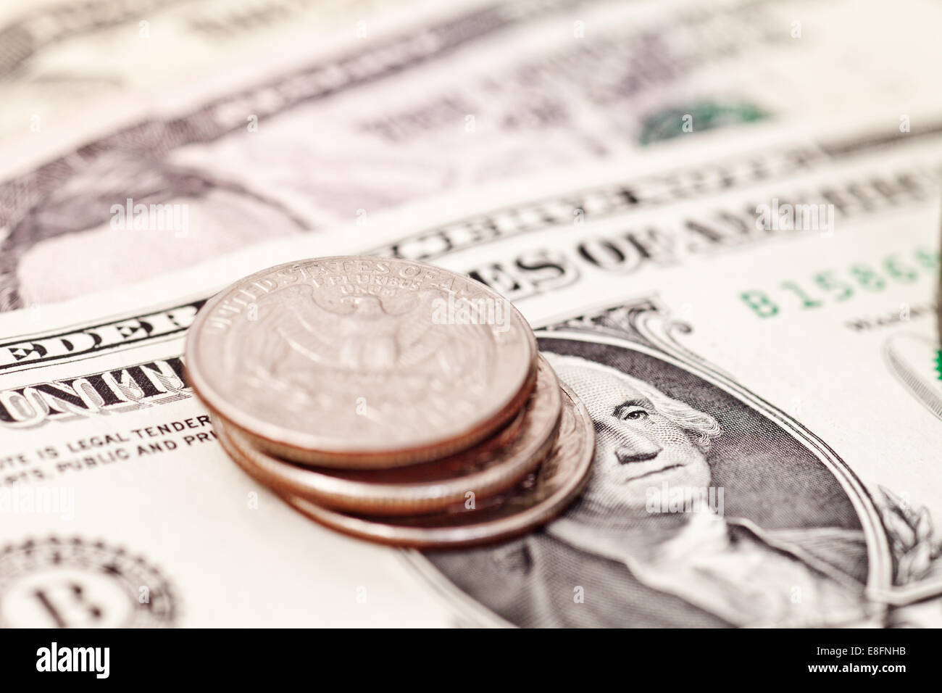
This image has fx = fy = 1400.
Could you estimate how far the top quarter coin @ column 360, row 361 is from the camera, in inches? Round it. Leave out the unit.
4
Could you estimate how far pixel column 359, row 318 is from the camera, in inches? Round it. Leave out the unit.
4
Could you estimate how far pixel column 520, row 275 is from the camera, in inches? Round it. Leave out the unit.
5
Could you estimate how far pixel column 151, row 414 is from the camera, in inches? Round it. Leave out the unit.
4
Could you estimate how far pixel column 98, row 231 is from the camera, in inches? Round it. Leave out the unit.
5
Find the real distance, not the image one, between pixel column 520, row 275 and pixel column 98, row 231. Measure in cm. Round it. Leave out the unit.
4
